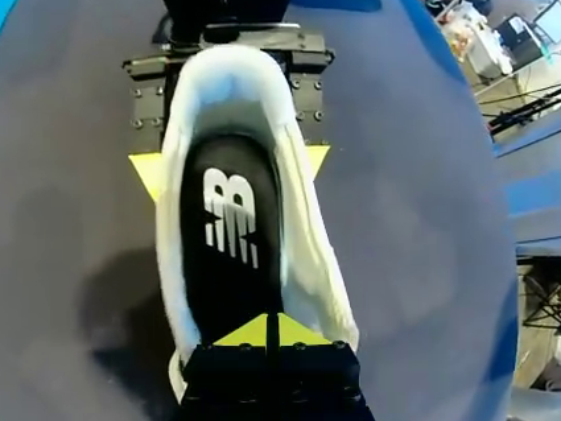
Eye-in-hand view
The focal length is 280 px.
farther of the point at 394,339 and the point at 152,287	point at 394,339
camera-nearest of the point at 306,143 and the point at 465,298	point at 306,143
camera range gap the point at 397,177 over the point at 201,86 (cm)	14.1
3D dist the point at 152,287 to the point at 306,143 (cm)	14.1
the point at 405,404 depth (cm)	20.4
